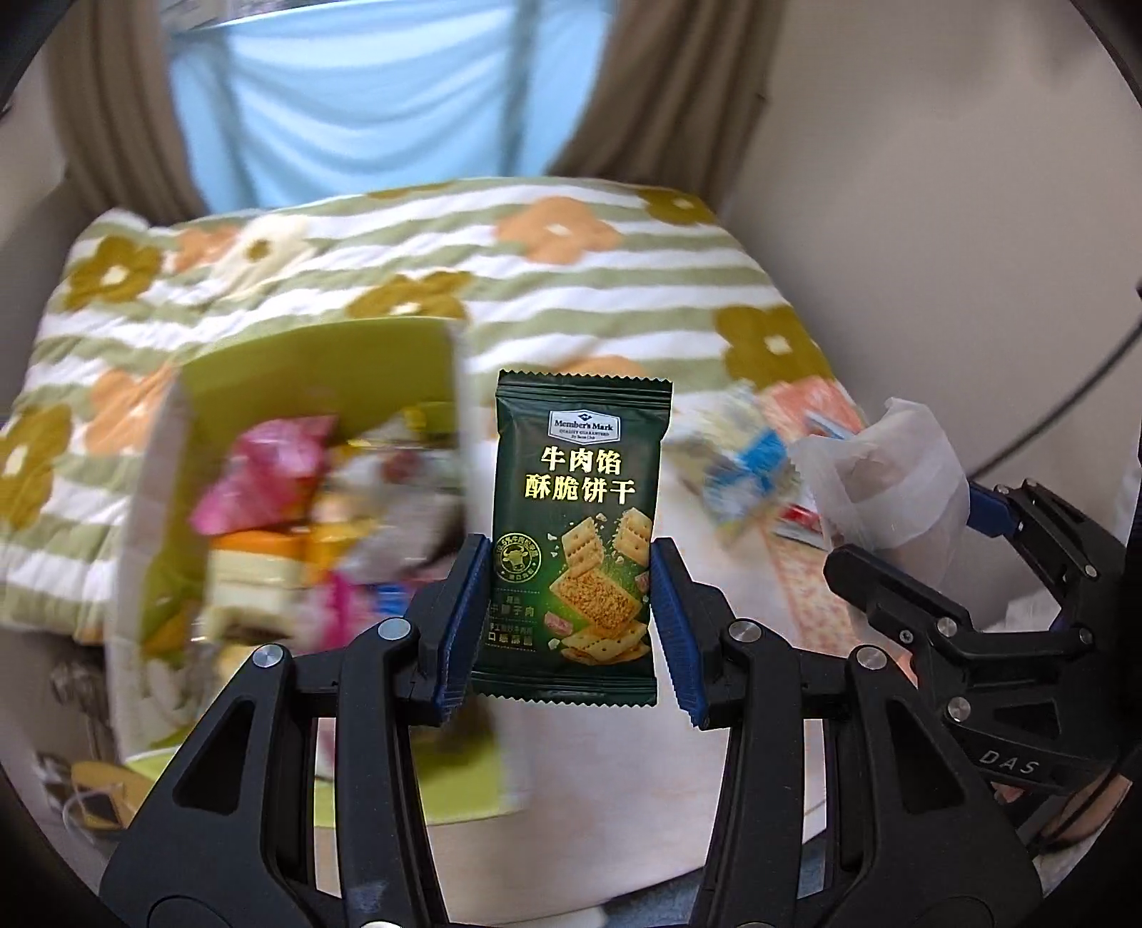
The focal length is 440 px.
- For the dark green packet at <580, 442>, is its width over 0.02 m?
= yes
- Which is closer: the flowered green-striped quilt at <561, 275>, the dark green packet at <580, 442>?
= dark green packet
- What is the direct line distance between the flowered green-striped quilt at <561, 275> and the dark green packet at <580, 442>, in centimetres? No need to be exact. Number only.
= 82
